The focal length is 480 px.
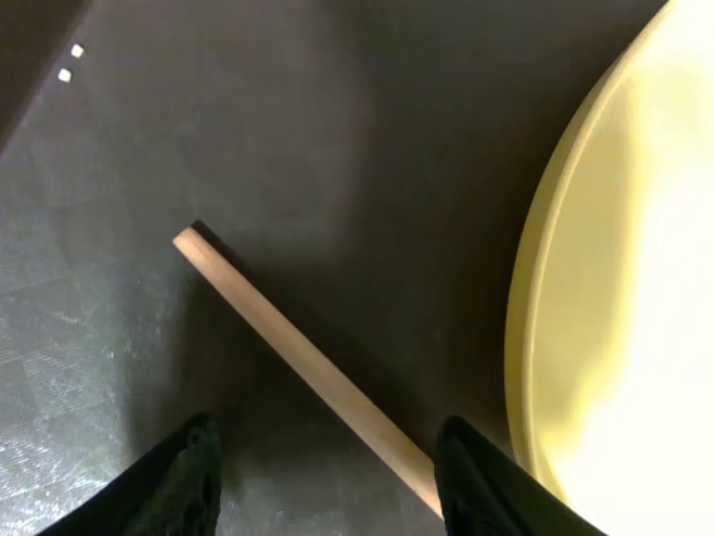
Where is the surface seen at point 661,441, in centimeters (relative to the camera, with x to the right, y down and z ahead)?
(7.8, 4.4, 12.7)

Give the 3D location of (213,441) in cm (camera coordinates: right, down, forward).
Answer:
(-2.7, 3.3, 9.0)

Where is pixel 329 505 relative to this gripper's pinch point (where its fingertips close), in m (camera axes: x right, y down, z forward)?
(0.000, 0.017, 0.009)

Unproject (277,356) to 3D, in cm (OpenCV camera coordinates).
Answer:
(-1.6, 1.8, 9.8)

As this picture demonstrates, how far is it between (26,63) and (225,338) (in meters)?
0.061

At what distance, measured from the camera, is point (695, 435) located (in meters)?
0.130

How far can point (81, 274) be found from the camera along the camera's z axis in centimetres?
8.7

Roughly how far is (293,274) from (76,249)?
1.61 inches

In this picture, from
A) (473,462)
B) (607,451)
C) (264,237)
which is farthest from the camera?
(607,451)

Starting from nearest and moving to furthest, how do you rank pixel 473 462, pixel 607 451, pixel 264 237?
pixel 473 462 → pixel 264 237 → pixel 607 451

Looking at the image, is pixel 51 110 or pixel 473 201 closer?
pixel 51 110

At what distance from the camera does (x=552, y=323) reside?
0.114 metres

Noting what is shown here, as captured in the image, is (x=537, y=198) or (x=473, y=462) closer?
(x=473, y=462)

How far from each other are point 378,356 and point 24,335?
0.069 metres

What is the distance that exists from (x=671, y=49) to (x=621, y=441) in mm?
93

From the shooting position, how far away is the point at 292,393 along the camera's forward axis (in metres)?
0.100

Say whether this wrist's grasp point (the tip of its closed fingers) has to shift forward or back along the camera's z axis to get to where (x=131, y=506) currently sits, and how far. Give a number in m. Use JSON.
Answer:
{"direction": "back", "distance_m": 0.037}

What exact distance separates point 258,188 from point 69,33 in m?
0.043

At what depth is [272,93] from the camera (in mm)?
94

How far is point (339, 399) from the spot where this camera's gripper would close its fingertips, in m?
0.010

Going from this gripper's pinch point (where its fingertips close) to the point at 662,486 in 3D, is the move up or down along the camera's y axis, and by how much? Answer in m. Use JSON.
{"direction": "down", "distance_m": 0.023}

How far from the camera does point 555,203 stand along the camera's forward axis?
0.321 feet

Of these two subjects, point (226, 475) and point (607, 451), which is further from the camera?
point (607, 451)

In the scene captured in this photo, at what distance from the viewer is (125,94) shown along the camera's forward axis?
0.284 ft

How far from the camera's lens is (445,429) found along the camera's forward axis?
0.297 ft

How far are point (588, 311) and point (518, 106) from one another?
50mm

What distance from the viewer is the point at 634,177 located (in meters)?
0.115
